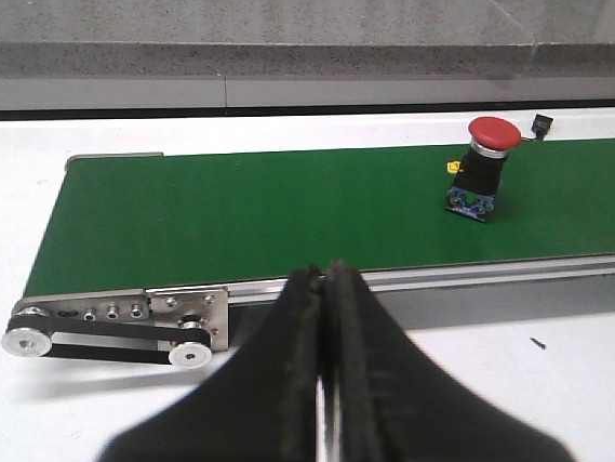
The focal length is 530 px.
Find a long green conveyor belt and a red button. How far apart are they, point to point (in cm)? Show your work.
Long green conveyor belt: at (141, 222), depth ≈ 40.0 cm
Red button: at (493, 132), depth ≈ 40.8 cm
Offset across the image ≈ 27.5 cm
Depth offset = 40.8 - 40.0 = 0.8 cm
Distance = √(offset across the image² + depth offset²) = √(27.5² + 0.8²) = 27.5 cm
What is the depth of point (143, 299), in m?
0.348
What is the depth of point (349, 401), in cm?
7.1
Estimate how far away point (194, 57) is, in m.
0.599
